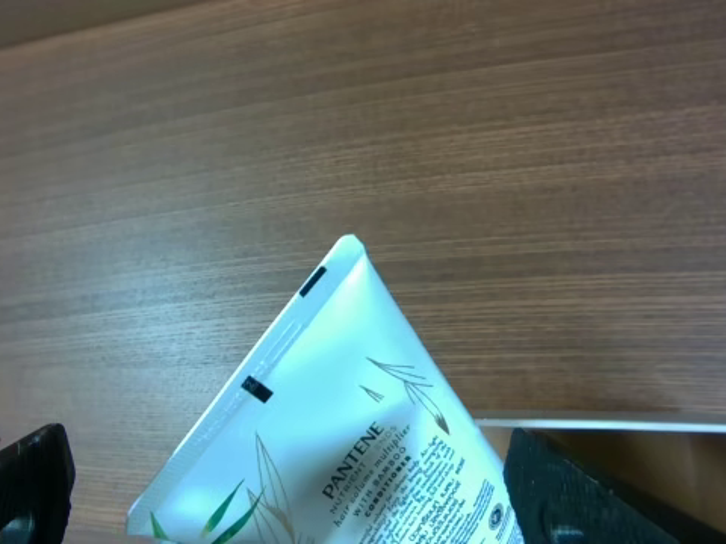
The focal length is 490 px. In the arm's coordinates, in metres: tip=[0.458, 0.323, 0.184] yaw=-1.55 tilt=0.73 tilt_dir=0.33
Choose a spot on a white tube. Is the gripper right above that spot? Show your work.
White tube: at (333, 454)
Going straight down, the gripper lands at: (322, 442)
Gap right in the image ≈ 0.002 m
Gap up in the image ≈ -0.003 m
Image right, in the arm's axes = (cos(yaw), sin(yaw)) = (cos(-1.55), sin(-1.55)) = (0.021, -1.000)
Image up, in the arm's axes = (-sin(yaw), cos(yaw)) = (1.000, 0.021)
Move = gap right × image right + gap up × image up = 0.002 × (0.021, -1.000) + (-0.003) × (1.000, 0.021) = (-0.003, -0.002) m
New position = tip + move = (0.458, 0.323) + (-0.003, -0.002) = (0.455, 0.321) m
Distance to move = √((-0.003)² + (-0.002)²) = 0.004 m
Lined up (within 0.02 m)? 0.004 < 0.02, so yes
